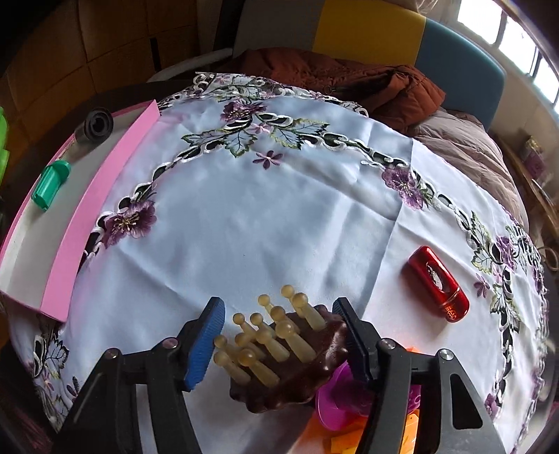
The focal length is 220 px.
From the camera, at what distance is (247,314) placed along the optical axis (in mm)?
129

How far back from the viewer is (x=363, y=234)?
167mm

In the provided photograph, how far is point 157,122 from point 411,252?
0.352 metres

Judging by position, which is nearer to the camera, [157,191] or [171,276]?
[171,276]

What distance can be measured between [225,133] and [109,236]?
168 mm

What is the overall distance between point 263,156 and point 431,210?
0.191m

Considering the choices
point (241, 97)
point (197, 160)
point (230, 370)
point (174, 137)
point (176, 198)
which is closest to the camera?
point (230, 370)

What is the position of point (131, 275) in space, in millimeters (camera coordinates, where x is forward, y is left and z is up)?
(130, 107, -23)

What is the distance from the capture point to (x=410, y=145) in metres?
0.247

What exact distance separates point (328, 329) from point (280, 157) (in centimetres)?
17.0

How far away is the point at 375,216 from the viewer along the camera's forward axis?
178 millimetres

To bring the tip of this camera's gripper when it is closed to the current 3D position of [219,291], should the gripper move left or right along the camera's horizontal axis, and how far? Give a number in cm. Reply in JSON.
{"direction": "left", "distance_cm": 3.9}

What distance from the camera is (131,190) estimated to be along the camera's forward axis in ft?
0.579

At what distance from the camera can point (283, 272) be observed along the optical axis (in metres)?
0.145

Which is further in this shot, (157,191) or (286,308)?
(157,191)

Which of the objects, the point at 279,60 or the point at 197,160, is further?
the point at 279,60

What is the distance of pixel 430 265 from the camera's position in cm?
14.0

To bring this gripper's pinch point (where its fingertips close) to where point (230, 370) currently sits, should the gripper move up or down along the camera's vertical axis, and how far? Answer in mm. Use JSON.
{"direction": "down", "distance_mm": 18}

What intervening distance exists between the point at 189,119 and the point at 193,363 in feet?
0.922

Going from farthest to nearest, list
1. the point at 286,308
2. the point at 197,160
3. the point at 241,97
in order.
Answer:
1. the point at 241,97
2. the point at 197,160
3. the point at 286,308

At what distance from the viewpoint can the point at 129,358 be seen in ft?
0.206

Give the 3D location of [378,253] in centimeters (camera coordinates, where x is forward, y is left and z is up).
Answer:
(16.0, -8.0, -0.8)

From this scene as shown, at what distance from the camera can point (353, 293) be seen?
0.467 feet

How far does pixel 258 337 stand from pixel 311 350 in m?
0.023

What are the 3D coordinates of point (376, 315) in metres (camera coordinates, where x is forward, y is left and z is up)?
(0.135, -0.070, -0.050)

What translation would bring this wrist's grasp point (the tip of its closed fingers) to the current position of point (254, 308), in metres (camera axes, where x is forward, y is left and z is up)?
(0.002, 0.016, -0.004)

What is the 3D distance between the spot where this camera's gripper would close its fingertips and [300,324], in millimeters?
41
